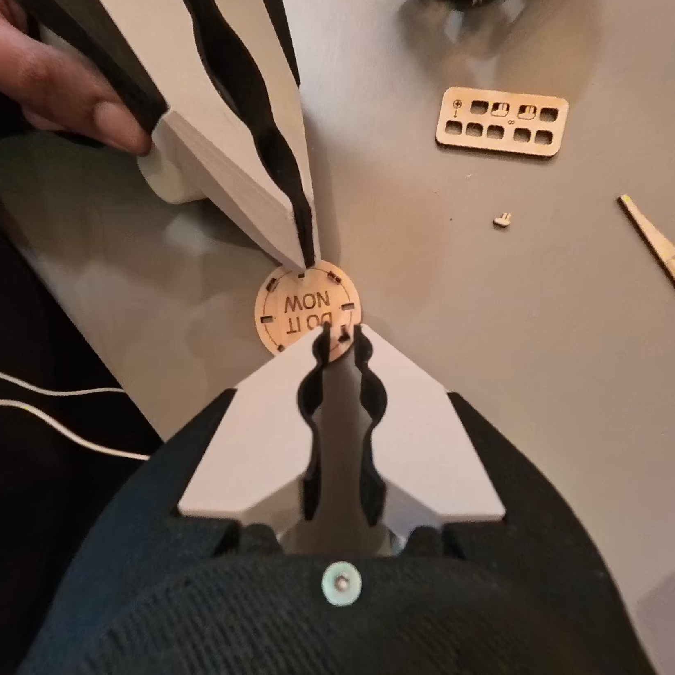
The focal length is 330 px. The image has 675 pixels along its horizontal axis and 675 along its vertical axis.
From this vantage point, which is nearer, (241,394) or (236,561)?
(236,561)

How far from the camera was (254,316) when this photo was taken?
0.17m

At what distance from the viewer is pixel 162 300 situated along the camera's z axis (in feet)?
0.57

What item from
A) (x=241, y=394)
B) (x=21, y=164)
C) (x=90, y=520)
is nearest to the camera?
(x=241, y=394)

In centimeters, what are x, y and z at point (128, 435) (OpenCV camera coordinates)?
(-11.3, 5.4, 17.7)

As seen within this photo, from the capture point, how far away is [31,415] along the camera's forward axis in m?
0.15

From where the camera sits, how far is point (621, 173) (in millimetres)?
148

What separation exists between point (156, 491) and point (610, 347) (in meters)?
0.18

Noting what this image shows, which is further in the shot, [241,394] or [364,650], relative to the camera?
[241,394]

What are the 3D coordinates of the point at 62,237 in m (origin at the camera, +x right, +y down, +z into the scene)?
(-0.147, -0.052, 0.182)

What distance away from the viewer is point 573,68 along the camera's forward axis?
15.1cm

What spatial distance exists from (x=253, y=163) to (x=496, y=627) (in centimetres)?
12.8

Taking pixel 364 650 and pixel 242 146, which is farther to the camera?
pixel 242 146

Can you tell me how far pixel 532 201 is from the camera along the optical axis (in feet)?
0.50

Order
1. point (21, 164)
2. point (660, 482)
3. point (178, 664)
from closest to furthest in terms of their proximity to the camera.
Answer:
1. point (178, 664)
2. point (660, 482)
3. point (21, 164)

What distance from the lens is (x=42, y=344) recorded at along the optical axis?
168 millimetres

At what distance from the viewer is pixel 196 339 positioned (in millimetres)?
172

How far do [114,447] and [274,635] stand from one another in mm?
171

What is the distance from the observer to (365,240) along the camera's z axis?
162 mm

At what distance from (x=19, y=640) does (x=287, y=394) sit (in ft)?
0.57

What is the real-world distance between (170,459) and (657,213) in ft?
0.69

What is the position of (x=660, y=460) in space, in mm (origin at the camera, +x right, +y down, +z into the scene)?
(146, 56, 143)

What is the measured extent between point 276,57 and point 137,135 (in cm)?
5.6
